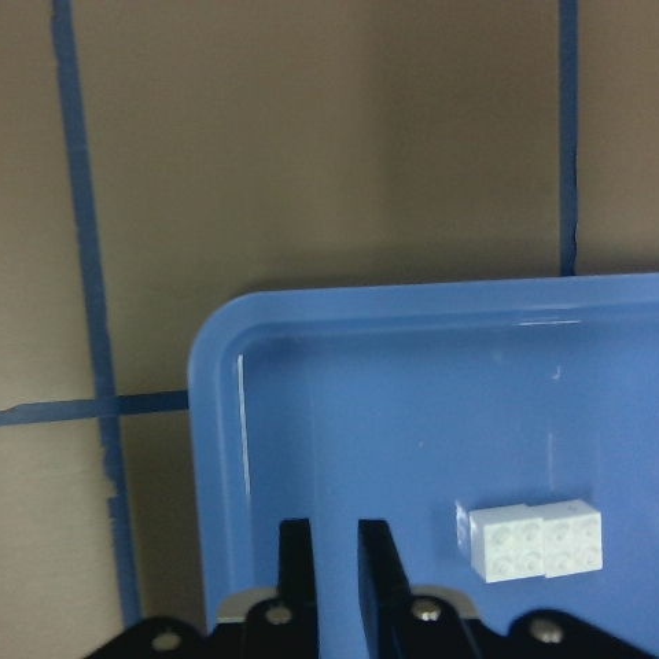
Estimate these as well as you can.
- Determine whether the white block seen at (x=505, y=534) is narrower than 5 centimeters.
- Yes
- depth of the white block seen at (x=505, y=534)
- 322 millimeters
